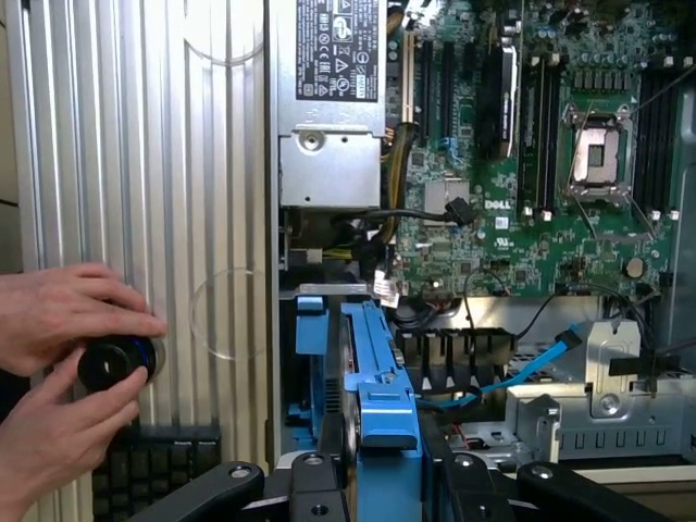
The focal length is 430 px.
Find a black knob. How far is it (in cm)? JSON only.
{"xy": [109, 364], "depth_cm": 38.4}
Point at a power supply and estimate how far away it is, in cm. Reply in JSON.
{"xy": [333, 108], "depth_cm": 26.1}
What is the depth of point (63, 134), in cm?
41.0
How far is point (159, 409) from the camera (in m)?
0.441
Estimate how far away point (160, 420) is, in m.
0.442
